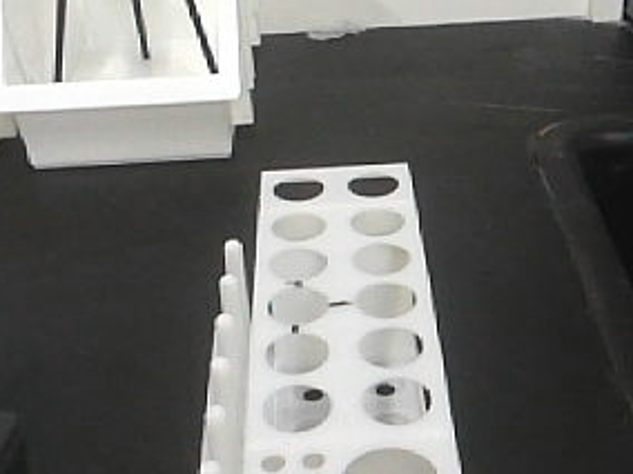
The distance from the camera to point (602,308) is 564 millimeters.
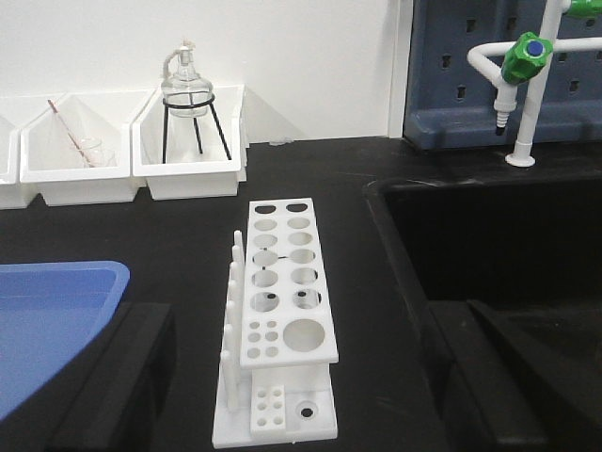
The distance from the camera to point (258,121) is 884 millimeters.
